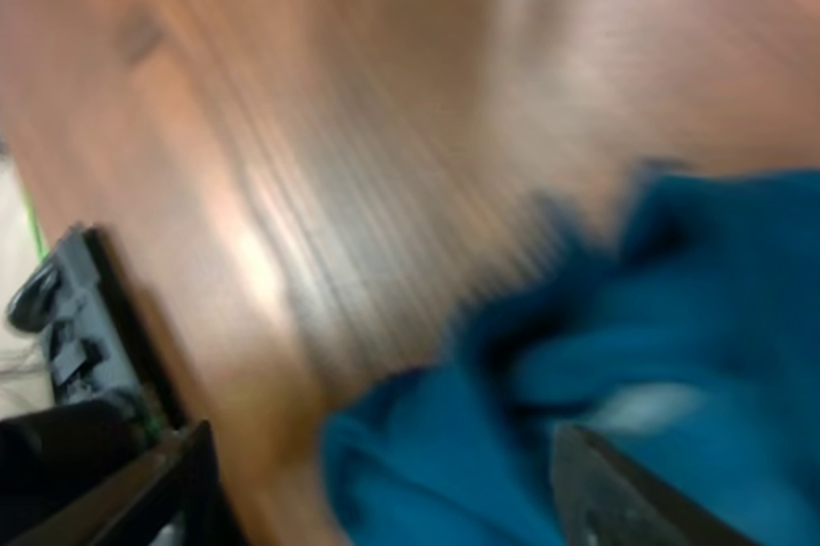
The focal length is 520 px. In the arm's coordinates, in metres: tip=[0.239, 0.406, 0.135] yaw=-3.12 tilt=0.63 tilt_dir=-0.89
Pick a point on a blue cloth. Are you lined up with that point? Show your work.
Blue cloth: at (743, 303)
Going straight down, the gripper lands at: (527, 357)
Offset right in the image: about 0.078 m
Offset up in the image: about 0.023 m
Image right, in the arm's axes = (cos(yaw), sin(yaw)) = (cos(-3.12), sin(-3.12)) = (-1.000, -0.022)
Image up, in the arm's axes = (-sin(yaw), cos(yaw)) = (0.022, -1.000)
Move = offset right * image right + offset up * image up = 0.078 * (-1.000, -0.022) + 0.023 * (0.022, -1.000) = (-0.077, -0.025) m
Target = tip + move = (0.239, 0.406) + (-0.077, -0.025) = (0.162, 0.381) m
Length of the move = sqrt((-0.077)^2 + (-0.025)^2) = 0.081 m
Lined up (within 0.02 m)? 0.081 >= 0.02, so no
